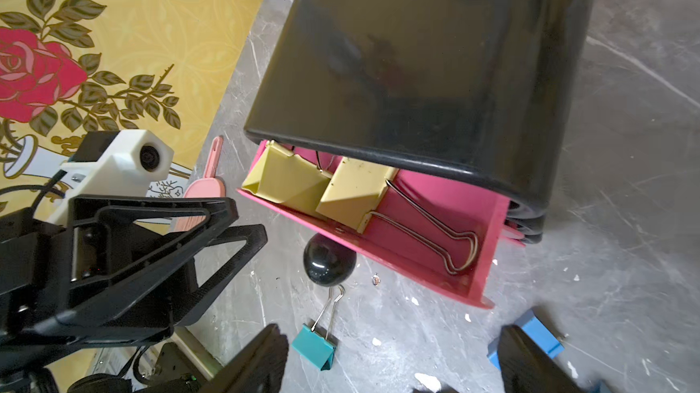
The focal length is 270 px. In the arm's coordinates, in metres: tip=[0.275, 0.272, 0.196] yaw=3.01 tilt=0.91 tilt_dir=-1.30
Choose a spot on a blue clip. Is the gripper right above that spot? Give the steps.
Blue clip: pixel (310, 344)
Going straight down, the gripper lands at: (479, 308)
Error right in the picture ≈ -0.188 m
Error up in the picture ≈ -0.042 m
Picture right, in the arm's axes = (cos(yaw), sin(yaw)) = (cos(3.01), sin(3.01)) = (-0.991, 0.131)
Picture up, in the arm's axes = (-sin(yaw), cos(yaw)) = (-0.131, -0.991)
Move = error right × picture right + error up × picture up = -0.188 × (-0.991, 0.131) + (-0.042) × (-0.131, -0.991) = (0.192, 0.017) m
New position = tip + move = (0.275, 0.272) + (0.192, 0.017) = (0.467, 0.289) m
Distance to move = √(0.192² + 0.017²) = 0.193 m
Lined up (within 0.02 m)? 0.193 ≥ 0.02, so no
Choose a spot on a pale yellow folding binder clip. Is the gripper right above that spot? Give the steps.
Pale yellow folding binder clip: pixel (283, 179)
Going straight down, the gripper lands at: (479, 308)
Error right in the picture ≈ -0.087 m
Error up in the picture ≈ 0.077 m
Picture right, in the arm's axes = (cos(yaw), sin(yaw)) = (cos(3.01), sin(3.01)) = (-0.991, 0.131)
Picture up, in the arm's axes = (-sin(yaw), cos(yaw)) = (-0.131, -0.991)
Move = error right × picture right + error up × picture up = -0.087 × (-0.991, 0.131) + 0.077 × (-0.131, -0.991) = (0.076, -0.088) m
New position = tip + move = (0.275, 0.272) + (0.076, -0.088) = (0.351, 0.184) m
Distance to move = √(0.076² + (-0.088)²) = 0.116 m
Lined up (within 0.02 m)? 0.116 ≥ 0.02, so no
